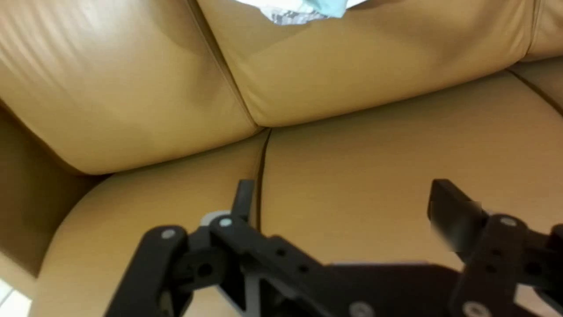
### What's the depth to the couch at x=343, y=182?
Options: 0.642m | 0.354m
0.642m

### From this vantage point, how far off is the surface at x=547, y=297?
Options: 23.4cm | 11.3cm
11.3cm

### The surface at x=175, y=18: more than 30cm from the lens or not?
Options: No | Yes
Yes

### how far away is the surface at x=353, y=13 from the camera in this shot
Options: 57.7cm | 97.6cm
57.7cm

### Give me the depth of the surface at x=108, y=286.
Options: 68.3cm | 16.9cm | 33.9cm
68.3cm

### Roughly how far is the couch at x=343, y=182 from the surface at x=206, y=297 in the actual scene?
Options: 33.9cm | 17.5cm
33.9cm

